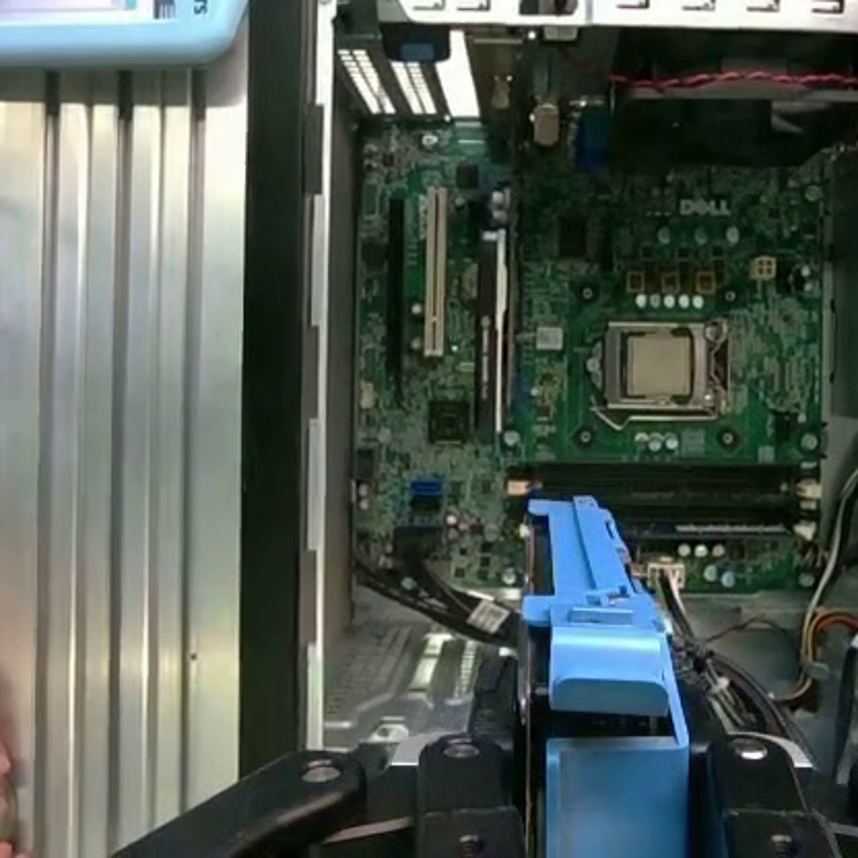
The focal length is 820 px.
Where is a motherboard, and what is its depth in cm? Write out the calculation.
Position in the image: (578, 331)
Endpoints: (359, 354), (821, 361)
Apparent size = √((821 − 359)² + (361 − 354)²) = 462 px
Actual size ≈ 24.2 cm
Distance = focal length × actual size / apparent size = 820 × 24.2 / 462 = 43.0 cm
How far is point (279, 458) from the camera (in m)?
0.272
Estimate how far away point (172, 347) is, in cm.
44.7
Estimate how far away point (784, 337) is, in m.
0.430
